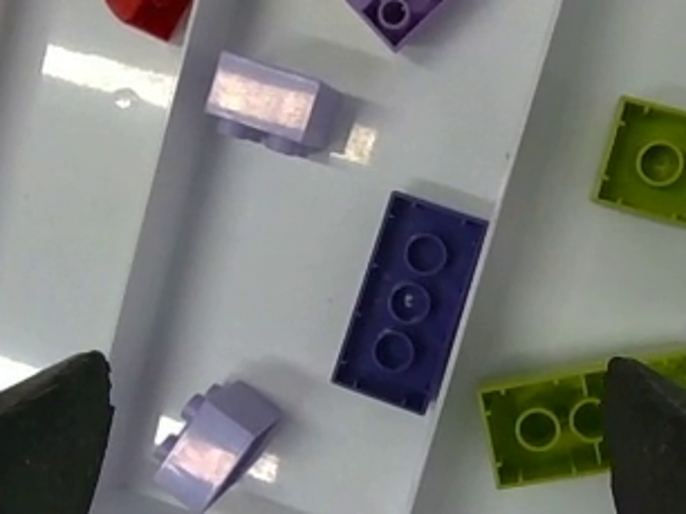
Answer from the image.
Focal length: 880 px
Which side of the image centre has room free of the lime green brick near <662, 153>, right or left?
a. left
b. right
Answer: a
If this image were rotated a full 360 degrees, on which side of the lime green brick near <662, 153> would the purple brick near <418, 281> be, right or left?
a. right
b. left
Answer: b
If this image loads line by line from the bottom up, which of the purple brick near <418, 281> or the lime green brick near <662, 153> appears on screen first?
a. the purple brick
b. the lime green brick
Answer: a
